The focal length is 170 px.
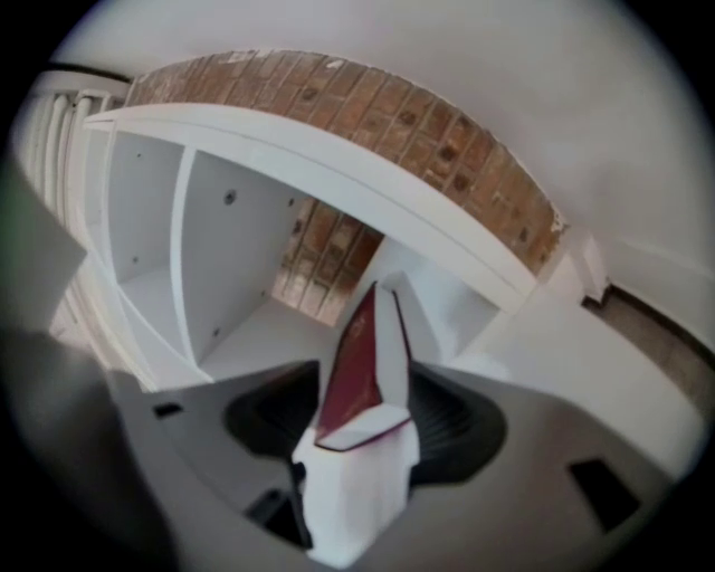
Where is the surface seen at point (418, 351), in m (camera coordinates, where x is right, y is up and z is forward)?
(0.057, -0.066, 0.152)

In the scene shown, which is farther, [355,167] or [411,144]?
[411,144]

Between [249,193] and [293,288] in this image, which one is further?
[293,288]

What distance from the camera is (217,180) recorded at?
0.09 m

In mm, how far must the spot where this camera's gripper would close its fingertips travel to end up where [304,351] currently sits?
200

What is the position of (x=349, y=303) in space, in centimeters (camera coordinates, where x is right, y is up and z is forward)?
(-2.3, -3.9, 34.0)

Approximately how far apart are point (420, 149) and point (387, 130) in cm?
7.9

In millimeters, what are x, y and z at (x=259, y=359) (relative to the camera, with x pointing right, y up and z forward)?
(-149, -112, 216)

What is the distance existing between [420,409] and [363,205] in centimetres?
10.7

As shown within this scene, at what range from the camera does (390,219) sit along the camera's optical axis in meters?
0.07

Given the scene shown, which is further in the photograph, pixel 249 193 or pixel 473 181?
pixel 473 181

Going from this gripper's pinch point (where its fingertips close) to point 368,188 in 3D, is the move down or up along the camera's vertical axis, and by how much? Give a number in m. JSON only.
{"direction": "up", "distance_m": 0.094}

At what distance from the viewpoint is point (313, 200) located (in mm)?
334

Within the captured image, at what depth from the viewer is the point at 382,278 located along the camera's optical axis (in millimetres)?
304

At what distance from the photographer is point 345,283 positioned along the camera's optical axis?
16.08 inches

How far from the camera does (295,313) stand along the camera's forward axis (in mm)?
336

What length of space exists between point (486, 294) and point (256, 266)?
0.26 meters

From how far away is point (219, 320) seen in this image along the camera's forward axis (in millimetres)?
176

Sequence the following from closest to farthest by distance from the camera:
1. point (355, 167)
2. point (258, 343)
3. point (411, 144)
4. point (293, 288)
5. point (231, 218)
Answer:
point (355, 167) < point (231, 218) < point (258, 343) < point (411, 144) < point (293, 288)

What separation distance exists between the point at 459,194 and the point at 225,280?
43.6cm

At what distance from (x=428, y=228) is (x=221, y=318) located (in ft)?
0.81

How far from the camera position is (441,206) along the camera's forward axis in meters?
0.07

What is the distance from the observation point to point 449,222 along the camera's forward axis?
0.07 meters

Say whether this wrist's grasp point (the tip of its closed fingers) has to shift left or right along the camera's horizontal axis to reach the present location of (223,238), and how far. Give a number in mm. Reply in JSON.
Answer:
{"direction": "left", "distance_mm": 121}

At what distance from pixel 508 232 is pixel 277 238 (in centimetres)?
49.9

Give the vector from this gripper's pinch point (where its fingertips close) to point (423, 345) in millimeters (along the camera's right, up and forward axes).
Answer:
(68, -6, 44)

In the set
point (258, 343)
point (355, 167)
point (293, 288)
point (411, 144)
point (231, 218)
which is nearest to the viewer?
point (355, 167)
